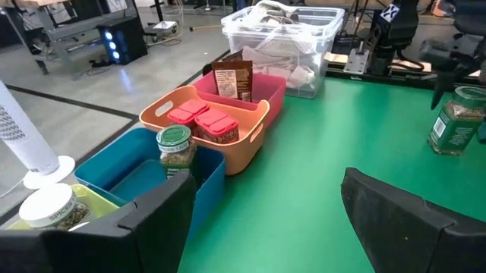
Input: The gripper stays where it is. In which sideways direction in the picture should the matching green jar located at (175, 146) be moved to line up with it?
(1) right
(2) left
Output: 1
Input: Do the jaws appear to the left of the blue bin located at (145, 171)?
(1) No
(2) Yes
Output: 1
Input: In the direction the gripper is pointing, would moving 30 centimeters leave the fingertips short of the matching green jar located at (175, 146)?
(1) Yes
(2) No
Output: 2
